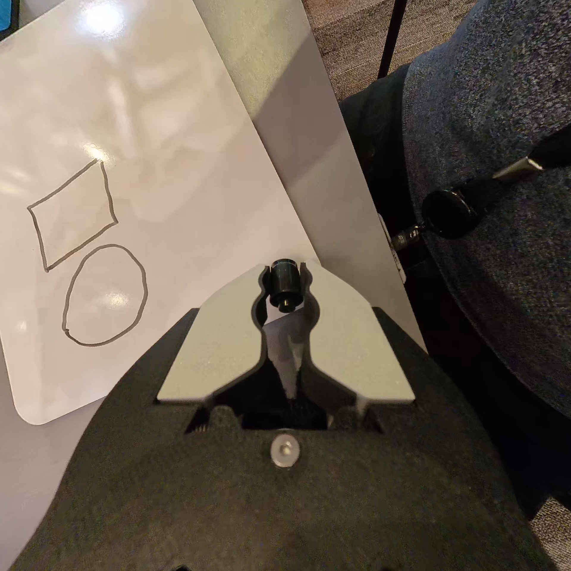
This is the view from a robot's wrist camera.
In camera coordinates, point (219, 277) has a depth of 15.5 cm.
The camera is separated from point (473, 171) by 12.9 cm.
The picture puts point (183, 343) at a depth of 7.8 cm.
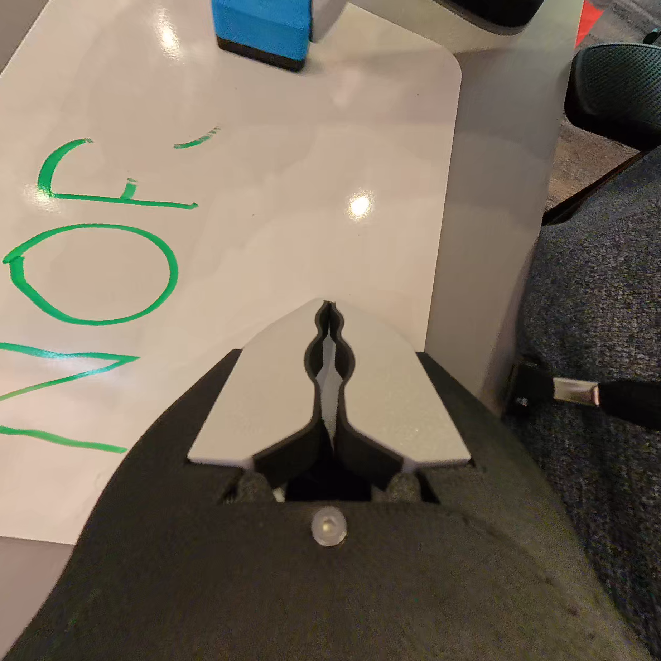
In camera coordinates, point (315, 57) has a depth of 17.5 cm.
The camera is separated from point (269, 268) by 14.5 cm.
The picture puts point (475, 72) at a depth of 20.3 cm.
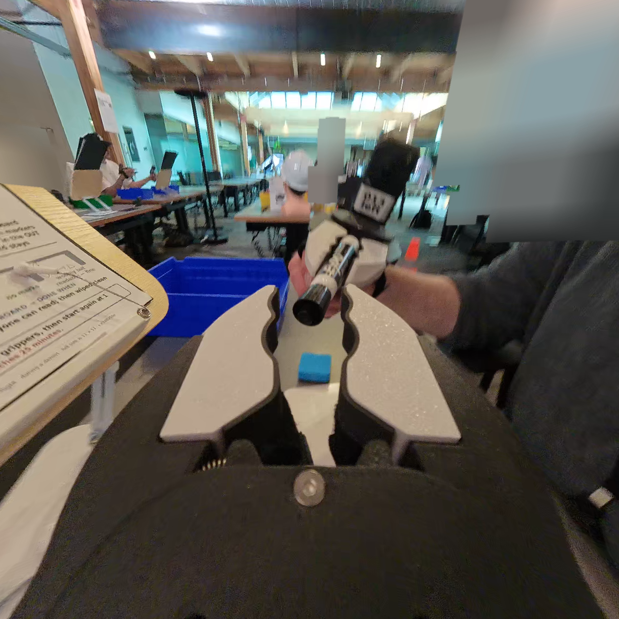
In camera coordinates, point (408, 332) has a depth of 9.4 cm.
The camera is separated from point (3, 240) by 21.6 cm.
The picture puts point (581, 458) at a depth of 24.2 cm.
